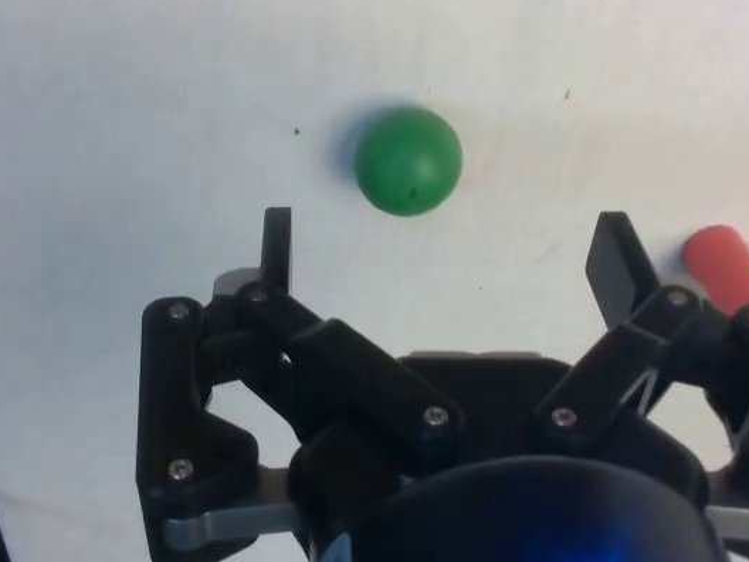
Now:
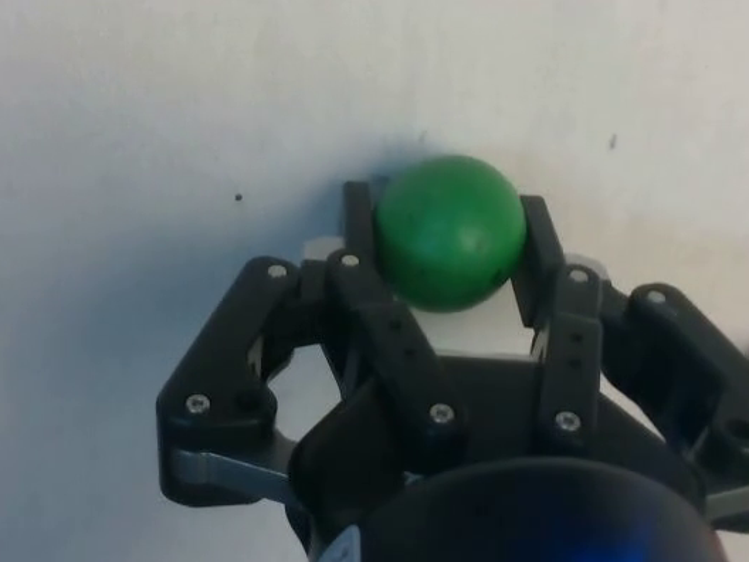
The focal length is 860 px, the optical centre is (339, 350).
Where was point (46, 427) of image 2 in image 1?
[153, 296]
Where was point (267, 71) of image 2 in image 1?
[320, 43]
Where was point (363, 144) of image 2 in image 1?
[387, 93]
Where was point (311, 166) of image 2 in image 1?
[349, 109]
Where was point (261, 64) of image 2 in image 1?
[316, 38]
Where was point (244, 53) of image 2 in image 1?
[305, 30]
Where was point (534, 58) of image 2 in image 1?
[510, 34]
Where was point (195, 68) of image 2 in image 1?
[270, 41]
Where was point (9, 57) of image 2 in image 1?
[143, 33]
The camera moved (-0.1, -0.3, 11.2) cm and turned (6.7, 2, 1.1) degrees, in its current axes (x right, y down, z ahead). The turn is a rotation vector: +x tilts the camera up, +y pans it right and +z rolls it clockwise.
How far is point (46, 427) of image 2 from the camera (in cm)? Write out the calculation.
In image 1: (153, 296)
Lens distortion: small
Without the rotation = (153, 296) rotated by (-6.7, -2, -1.1) degrees = (121, 401)
Disparity in x = 121 − 46 = 75 px
Pixels from centre = 121 − 339 = -218 px
Depth = (focal length × move right − pixels from centre × move ahead) ÷ disparity = (860 × (-0.1) − (-218) × 11.2) ÷ 75 = (-86 − (-2441.6)) ÷ 75 = 2355.6 ÷ 75 = 31.4 cm
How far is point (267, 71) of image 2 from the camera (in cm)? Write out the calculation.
In image 1: (320, 43)
Lens distortion: small
Without the rotation = (320, 43) rotated by (-6.7, -2, -1.1) degrees = (286, 153)
Disparity in y = 153 − 71 = 82 px
Pixels from centre = 153 − 350 = -197 px
Depth = (focal length × move down − pixels from centre × move ahead) ÷ disparity = (860 × (-0.3) − (-197) × 11.2) ÷ 82 = (-258 − (-2206.4)) ÷ 82 = 1948.4 ÷ 82 = 23.8 cm
